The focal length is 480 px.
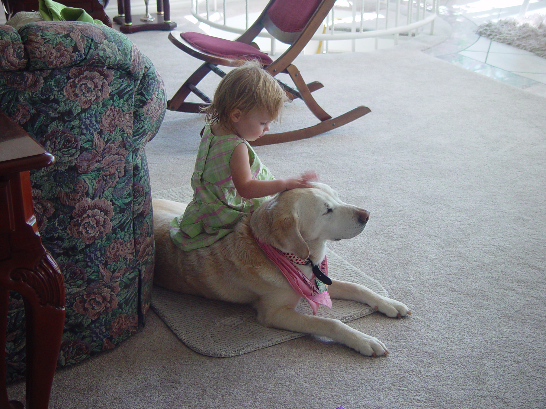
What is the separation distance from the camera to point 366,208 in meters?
2.15

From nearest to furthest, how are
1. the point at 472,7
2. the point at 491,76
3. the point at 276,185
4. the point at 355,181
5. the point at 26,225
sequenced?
the point at 26,225 < the point at 276,185 < the point at 355,181 < the point at 491,76 < the point at 472,7

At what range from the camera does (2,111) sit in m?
0.99

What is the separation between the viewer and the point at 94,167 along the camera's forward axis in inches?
45.8

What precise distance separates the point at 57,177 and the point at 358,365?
940 mm

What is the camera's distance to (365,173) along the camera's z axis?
2.46 meters

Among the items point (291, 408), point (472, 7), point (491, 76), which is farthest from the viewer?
point (472, 7)

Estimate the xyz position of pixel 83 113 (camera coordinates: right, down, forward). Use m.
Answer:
(-0.44, -0.21, 1.12)

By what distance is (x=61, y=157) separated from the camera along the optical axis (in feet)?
3.65

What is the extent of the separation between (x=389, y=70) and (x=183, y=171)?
2.24 m

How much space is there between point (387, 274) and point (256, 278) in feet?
1.79

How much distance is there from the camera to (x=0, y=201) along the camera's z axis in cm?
82

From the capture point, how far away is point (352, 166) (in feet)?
8.27

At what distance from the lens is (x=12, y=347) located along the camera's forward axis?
1203 mm

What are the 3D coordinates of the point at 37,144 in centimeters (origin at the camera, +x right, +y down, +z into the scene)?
(-41, -10, 82)

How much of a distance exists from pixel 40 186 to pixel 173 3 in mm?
5248

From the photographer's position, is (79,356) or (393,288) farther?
(393,288)

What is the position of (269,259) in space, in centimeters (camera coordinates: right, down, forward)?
(-1, 17, 146)

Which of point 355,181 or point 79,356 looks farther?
point 355,181

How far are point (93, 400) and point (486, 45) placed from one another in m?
4.66

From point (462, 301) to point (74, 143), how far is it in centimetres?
129

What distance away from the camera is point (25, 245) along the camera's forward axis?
0.88m

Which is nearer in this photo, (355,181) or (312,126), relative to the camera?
(355,181)
